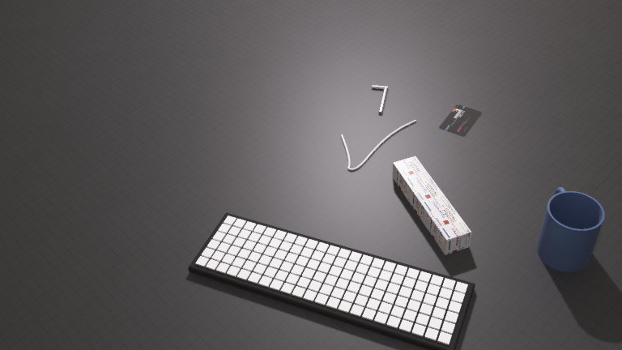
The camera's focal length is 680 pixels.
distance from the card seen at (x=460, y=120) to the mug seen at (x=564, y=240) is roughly 39 centimetres
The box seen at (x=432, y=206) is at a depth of 113 centimetres.
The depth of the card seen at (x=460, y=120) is 135 centimetres.
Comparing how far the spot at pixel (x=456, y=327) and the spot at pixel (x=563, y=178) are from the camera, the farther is the spot at pixel (x=563, y=178).
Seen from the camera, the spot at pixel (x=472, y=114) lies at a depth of 136 centimetres.
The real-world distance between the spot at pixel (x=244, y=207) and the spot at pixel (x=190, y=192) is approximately 11 centimetres.
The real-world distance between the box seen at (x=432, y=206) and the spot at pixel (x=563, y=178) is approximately 26 centimetres.
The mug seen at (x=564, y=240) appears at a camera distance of 102 centimetres.
